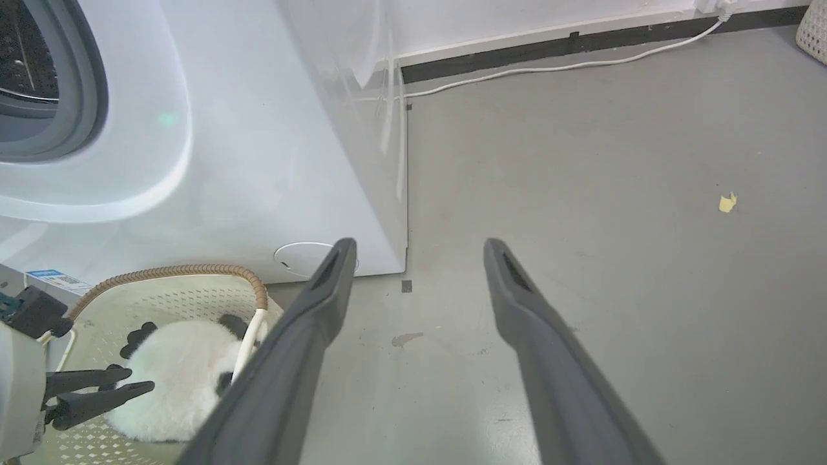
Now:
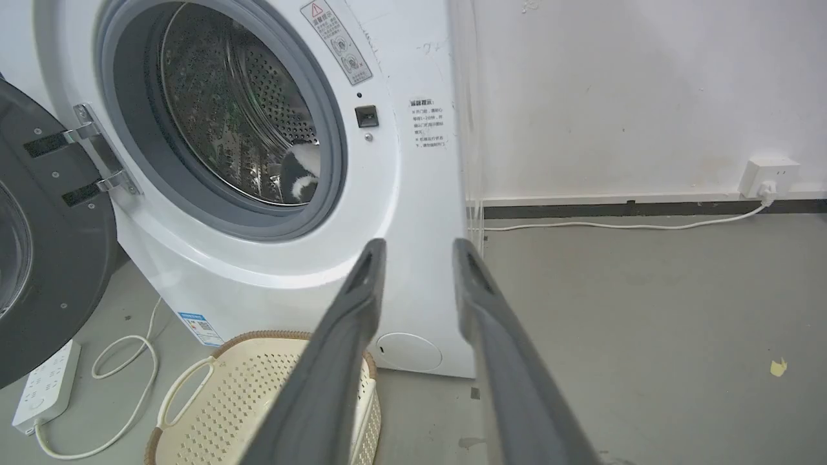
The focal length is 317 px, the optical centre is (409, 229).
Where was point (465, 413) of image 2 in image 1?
[396, 309]
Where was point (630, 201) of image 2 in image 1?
[574, 34]
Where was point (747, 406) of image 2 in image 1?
[694, 251]
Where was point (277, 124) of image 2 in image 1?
out of view
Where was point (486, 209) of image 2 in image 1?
[404, 70]
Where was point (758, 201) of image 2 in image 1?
[715, 17]
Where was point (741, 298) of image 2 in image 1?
[691, 134]
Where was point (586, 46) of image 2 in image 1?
out of view
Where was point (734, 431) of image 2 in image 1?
[679, 278]
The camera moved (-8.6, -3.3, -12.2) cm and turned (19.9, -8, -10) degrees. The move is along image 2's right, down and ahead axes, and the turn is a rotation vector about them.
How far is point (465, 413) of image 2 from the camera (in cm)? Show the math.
In image 1: (396, 309)
Lens distortion: small
Corrected for the turn = (396, 309) rotated by (-19.9, 8, 10) degrees = (415, 443)
Shift in x = 415 − 465 = -50 px
Pixels from centre = 415 − 409 = 6 px
Depth = (focal length × move right − pixels from centre × move ahead) / shift = (317 × (-8.6) − 6 × (-12.2)) / (-50) = (-2726.2 − (-73.2)) / (-50) = -2653 / (-50) = 53.1 cm
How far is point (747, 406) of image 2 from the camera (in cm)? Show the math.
In image 1: (694, 251)
Lens distortion: too large to triangulate
Depth ≈ 45.5 cm
